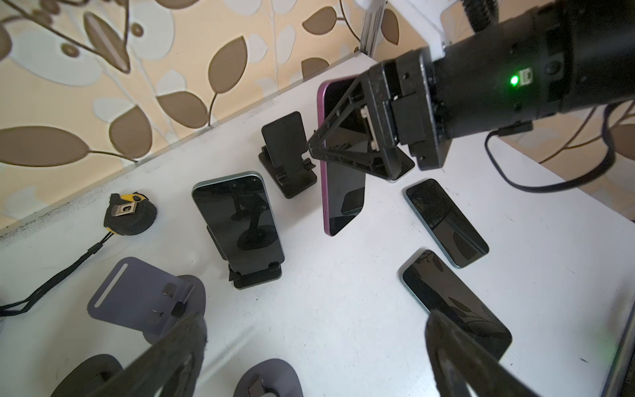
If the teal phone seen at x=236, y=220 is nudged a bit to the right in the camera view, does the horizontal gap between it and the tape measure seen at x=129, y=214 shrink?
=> No
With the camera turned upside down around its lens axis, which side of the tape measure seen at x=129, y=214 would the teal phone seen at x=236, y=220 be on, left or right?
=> Left
